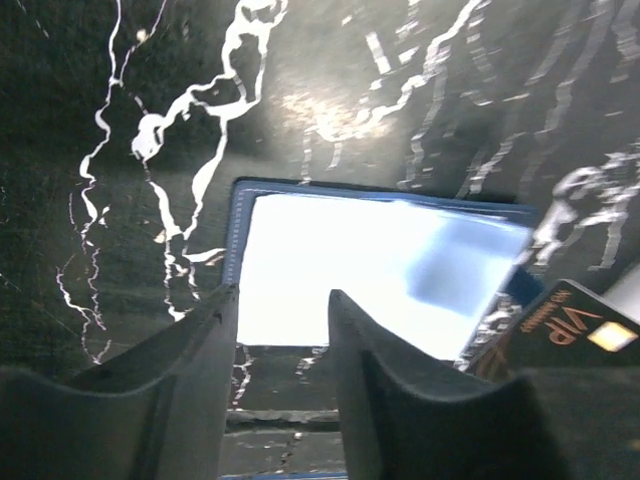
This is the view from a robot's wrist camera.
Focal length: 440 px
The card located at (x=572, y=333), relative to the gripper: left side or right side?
Right
